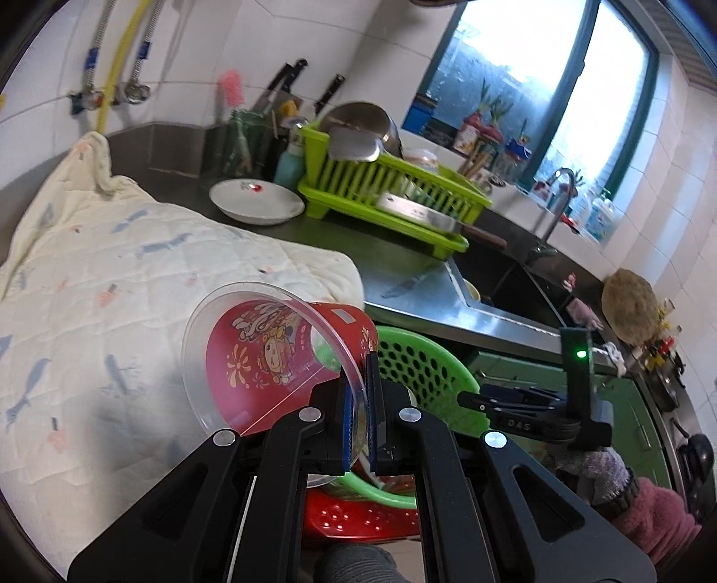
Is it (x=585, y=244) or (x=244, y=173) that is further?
(x=585, y=244)

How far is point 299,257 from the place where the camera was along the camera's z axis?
402mm

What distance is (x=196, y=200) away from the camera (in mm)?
453

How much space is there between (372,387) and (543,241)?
1.005m

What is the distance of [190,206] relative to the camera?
0.429m

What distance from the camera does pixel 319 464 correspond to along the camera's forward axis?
0.207 ft

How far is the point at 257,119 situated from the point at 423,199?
0.442 m

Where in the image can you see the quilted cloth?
(112,278)

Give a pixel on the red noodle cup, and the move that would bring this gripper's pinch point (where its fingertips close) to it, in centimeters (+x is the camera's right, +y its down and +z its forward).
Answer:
[274,359], offset (-5.3, 0.8, 3.0)

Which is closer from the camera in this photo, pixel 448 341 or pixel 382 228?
pixel 448 341

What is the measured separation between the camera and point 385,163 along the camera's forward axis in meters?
0.473

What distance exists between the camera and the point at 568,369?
181mm

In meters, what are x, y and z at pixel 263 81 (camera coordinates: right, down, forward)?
(-0.279, -0.595, 0.593)

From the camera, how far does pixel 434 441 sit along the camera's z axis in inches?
2.57

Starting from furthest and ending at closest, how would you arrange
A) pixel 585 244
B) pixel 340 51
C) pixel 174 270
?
pixel 585 244 → pixel 340 51 → pixel 174 270

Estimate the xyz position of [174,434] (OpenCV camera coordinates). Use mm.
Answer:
(-150, 117, 161)

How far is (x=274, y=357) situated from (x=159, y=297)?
0.660ft

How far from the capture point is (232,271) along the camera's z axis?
332mm

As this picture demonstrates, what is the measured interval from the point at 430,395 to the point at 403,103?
750mm
